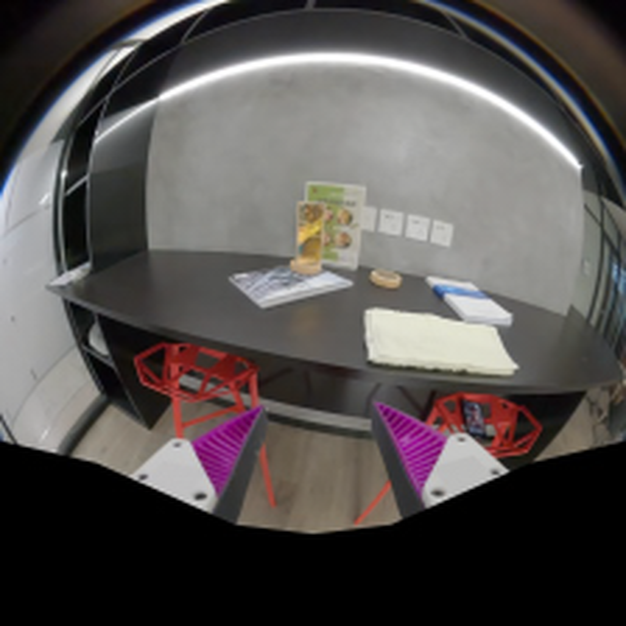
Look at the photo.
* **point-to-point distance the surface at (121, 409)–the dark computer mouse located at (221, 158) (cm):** dark computer mouse not found
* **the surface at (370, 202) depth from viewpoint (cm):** 81
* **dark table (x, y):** (197, 289)
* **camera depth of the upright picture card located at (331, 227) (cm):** 83
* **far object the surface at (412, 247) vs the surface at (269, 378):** surface at (269, 378)
